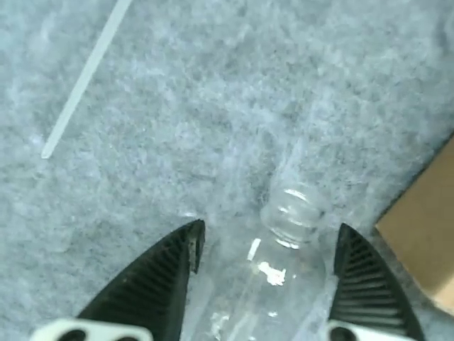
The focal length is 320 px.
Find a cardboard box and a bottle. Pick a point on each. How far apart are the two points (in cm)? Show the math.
Cardboard box: pixel (416, 227), depth ≈ 10.8 cm
Bottle: pixel (267, 288), depth ≈ 14.1 cm
Difference in the image plane ≈ 5.7 cm
Depth difference = 14.1 − 10.8 = 3.3 cm
Distance = √(difference in the image plane² + depth difference²) = √(5.7² + 3.3²) = 6.6 cm
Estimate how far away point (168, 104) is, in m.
0.113
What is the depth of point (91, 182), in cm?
12.4
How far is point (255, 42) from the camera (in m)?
0.104
